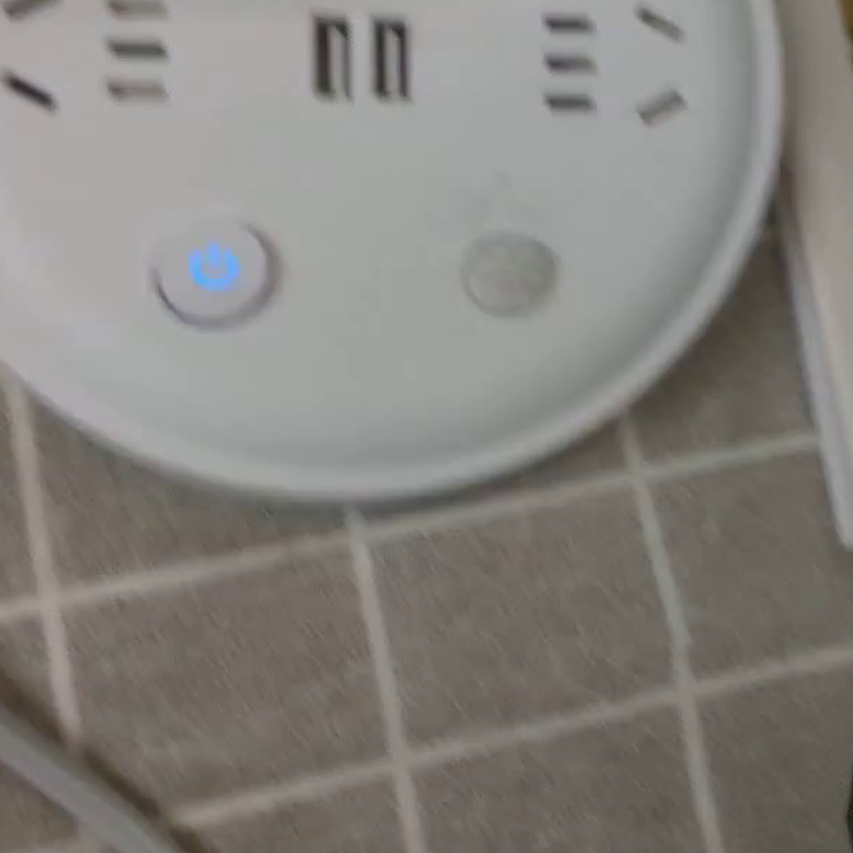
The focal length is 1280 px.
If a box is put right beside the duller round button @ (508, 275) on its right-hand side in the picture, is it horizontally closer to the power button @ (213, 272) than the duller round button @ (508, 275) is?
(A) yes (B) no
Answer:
(B)
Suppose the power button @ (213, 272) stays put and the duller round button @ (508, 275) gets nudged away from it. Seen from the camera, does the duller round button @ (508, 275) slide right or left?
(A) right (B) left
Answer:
(A)
